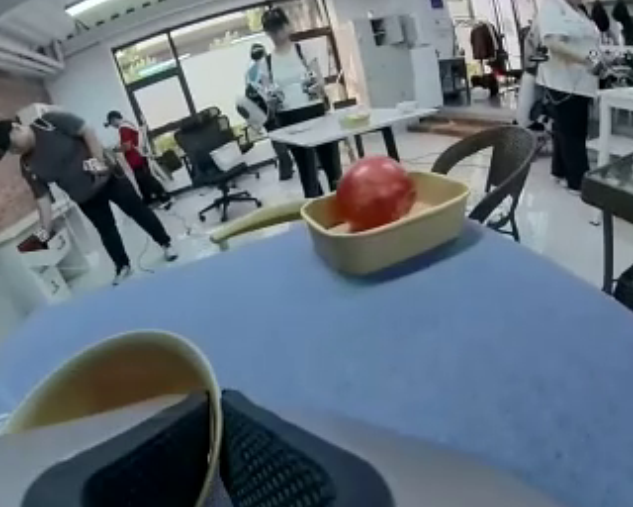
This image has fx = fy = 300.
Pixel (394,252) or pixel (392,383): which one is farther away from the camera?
pixel (394,252)
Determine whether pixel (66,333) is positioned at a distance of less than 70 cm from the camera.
yep
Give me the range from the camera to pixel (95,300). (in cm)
34.0
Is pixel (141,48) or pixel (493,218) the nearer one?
pixel (493,218)
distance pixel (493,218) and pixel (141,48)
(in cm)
462.7
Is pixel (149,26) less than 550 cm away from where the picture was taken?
yep
